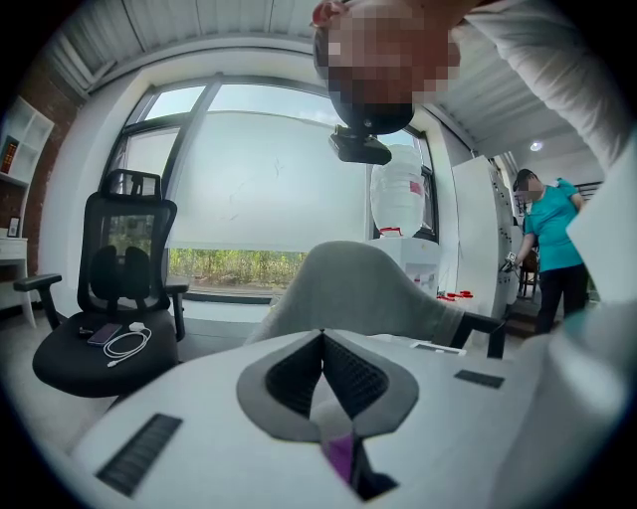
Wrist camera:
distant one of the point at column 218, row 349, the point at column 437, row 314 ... point at column 218, row 349
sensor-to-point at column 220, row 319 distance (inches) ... 30.3
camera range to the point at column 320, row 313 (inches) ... 13.1
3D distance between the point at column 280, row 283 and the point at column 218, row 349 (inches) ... 23.8
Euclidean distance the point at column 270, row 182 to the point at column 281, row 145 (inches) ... 13.9
